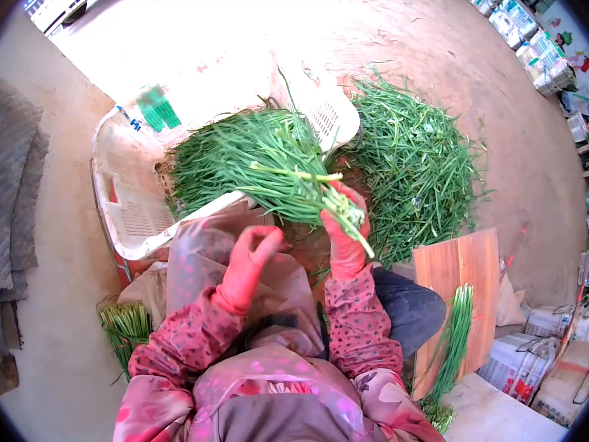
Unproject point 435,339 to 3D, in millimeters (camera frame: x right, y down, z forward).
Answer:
(437, 366, 526)

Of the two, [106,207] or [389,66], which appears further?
[389,66]

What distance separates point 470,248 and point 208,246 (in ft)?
2.374

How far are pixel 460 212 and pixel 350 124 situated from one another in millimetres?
733

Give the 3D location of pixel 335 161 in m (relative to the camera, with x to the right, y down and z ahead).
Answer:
(0.157, -0.225, 0.831)

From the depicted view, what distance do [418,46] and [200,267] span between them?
63.08 inches

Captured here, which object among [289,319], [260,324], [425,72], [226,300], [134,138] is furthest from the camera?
[425,72]

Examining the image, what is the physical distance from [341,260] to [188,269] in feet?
0.882

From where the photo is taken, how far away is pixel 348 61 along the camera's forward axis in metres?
0.936

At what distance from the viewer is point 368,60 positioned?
910 mm

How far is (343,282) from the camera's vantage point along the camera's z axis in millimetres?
345

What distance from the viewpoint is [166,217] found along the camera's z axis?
72.6 centimetres

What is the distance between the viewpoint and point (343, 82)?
2.847ft

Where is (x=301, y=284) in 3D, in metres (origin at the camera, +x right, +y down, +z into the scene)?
(0.020, 0.175, 0.606)

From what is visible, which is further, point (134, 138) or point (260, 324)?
point (134, 138)

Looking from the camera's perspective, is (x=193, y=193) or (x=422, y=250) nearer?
(x=422, y=250)

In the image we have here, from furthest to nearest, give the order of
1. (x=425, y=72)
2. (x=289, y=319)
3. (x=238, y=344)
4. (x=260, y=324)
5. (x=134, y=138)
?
1. (x=425, y=72)
2. (x=134, y=138)
3. (x=289, y=319)
4. (x=260, y=324)
5. (x=238, y=344)

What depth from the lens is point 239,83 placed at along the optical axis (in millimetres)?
699

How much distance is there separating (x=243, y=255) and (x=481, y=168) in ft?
4.189

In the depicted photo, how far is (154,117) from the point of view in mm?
601

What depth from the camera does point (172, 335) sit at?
27.6cm

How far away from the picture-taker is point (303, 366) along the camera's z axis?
0.227 m

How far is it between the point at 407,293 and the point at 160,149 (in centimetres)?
95.3
